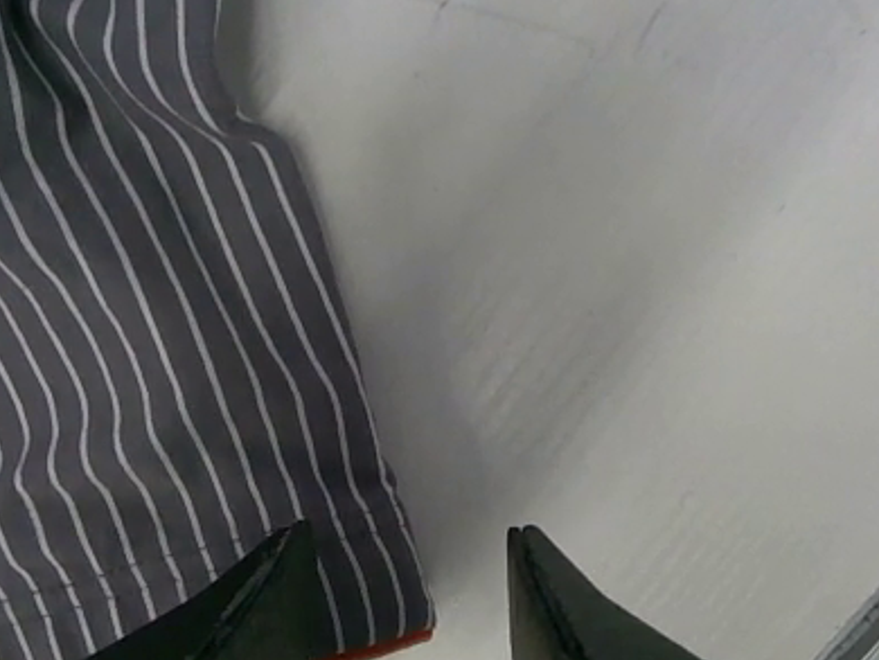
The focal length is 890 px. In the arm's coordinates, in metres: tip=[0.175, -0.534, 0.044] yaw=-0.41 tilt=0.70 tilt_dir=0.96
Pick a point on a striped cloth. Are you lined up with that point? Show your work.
Striped cloth: pixel (46, 370)
Going straight down, the gripper lands at: (407, 502)
Gap right in the image ≈ -0.062 m
Gap up in the image ≈ 0.028 m
Image right, in the arm's axes = (cos(yaw), sin(yaw)) = (cos(-0.41), sin(-0.41)) = (0.917, -0.399)
Image up, in the arm's axes = (-sin(yaw), cos(yaw)) = (0.399, 0.917)
Move = gap right × image right + gap up × image up = -0.062 × (0.917, -0.399) + 0.028 × (0.399, 0.917) = (-0.046, 0.050) m
New position = tip + move = (0.175, -0.534) + (-0.046, 0.050) = (0.129, -0.484) m
Distance to move = √((-0.046)² + 0.050²) = 0.068 m
Lined up (within 0.02 m)? 0.068 ≥ 0.02, so no
